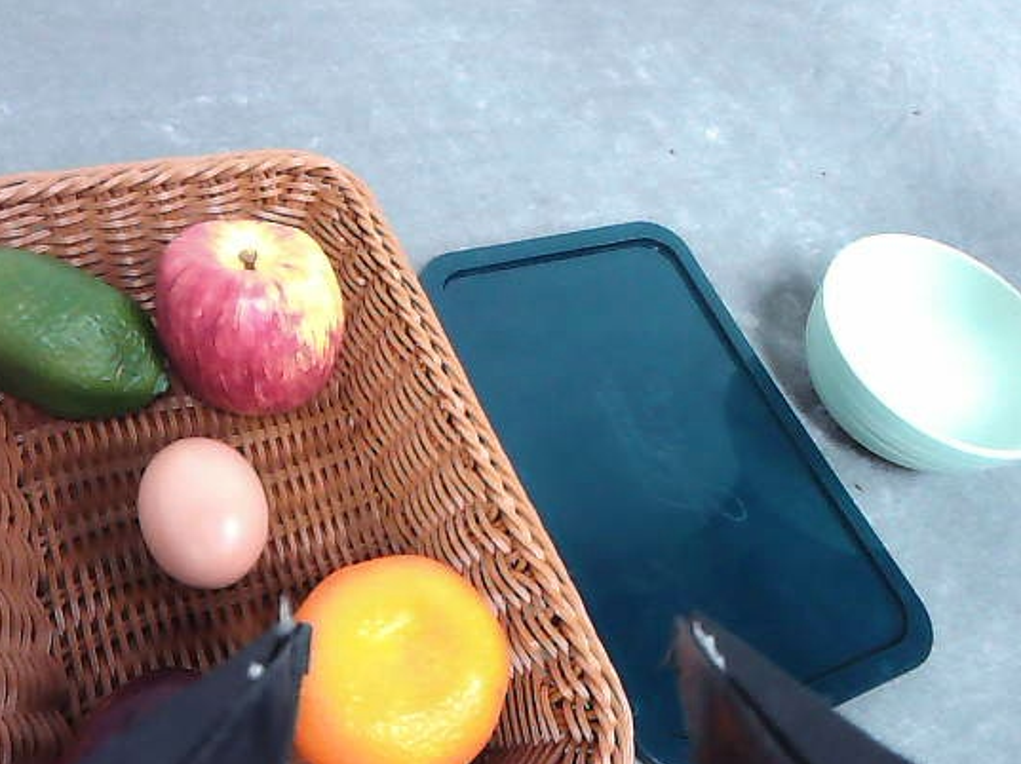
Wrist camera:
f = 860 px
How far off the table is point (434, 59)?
0.0 cm

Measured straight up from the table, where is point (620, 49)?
0.0 cm

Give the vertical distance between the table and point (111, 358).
5.2 cm

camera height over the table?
33.7 cm

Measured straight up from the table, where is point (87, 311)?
6.2 cm

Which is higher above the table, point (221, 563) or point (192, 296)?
Point (192, 296)

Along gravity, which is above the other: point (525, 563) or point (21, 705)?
Point (525, 563)

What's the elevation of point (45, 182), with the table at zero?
6.5 cm

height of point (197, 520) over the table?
5.2 cm

